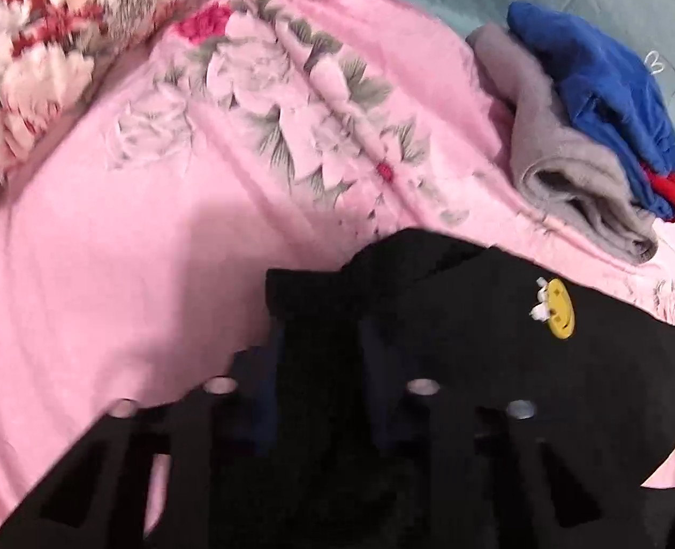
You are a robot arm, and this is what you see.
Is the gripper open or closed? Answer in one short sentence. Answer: The gripper is open.
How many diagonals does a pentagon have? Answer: Five
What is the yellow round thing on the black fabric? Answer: A smiley face
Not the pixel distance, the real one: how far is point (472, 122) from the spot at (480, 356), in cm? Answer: 17.1
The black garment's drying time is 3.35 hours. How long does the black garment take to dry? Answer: 3.35 hours
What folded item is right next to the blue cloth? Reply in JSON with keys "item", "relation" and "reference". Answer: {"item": "gray folded cloth", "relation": "next to", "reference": "blue cloth"}
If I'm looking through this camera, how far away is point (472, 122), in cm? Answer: 21.5
